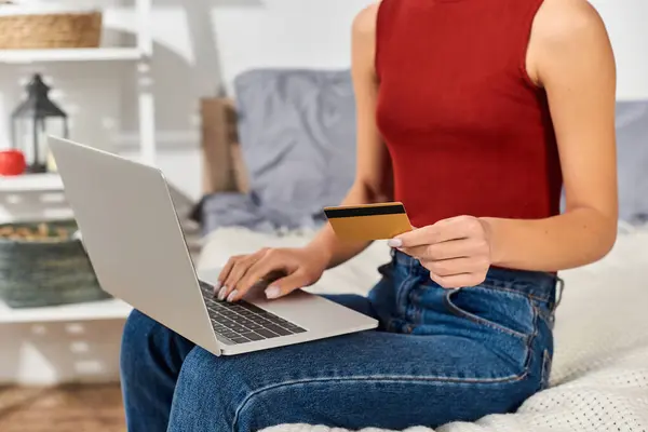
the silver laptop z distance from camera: 1.61m
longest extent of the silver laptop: 0.39m
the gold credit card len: 0.09m
